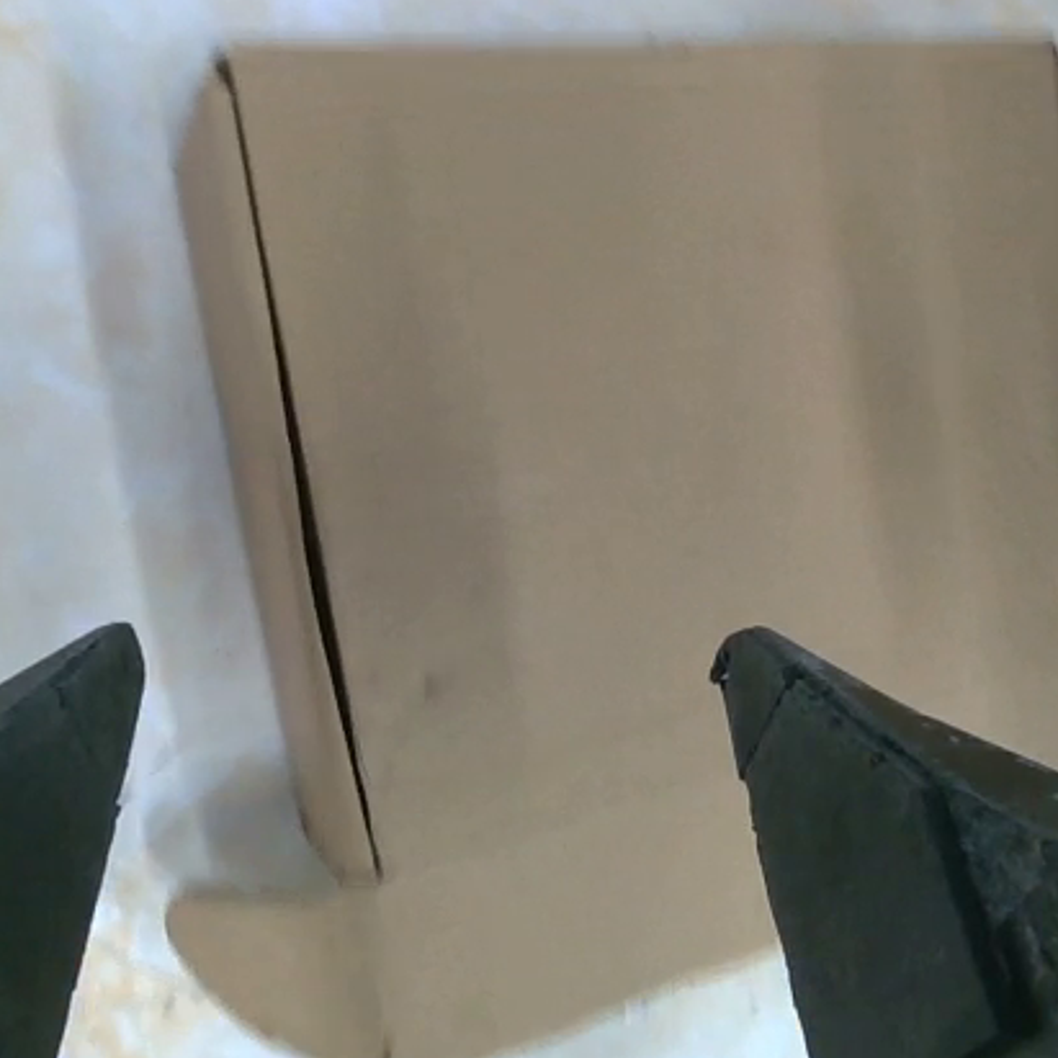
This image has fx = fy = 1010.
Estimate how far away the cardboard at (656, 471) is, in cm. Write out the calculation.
Actual span: about 23.1 cm
Edges: (652, 50), (662, 985)
Span in pixels = sqrt((662 - 652)^2 + (985 - 50)^2) = 935 px
Distance from the camera = focal length * actual span / span in pixels = 1010 * 23.1 / 935 = 25.0 cm
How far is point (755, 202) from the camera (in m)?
0.26
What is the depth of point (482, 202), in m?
0.23
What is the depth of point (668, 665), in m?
0.25
